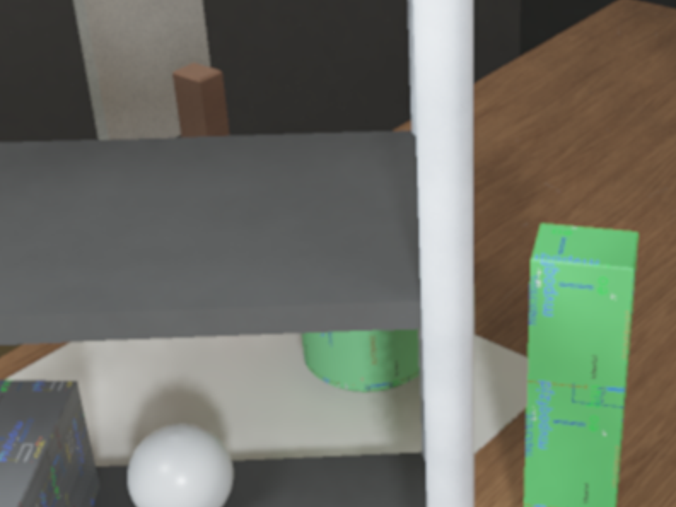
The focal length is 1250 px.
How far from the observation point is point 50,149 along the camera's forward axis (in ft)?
2.097

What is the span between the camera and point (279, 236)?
0.553 metres

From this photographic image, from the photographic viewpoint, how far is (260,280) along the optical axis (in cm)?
52.3

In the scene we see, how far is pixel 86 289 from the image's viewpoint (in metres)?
0.525

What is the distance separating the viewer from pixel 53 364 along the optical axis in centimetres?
87.3

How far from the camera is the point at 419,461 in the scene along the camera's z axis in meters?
0.740
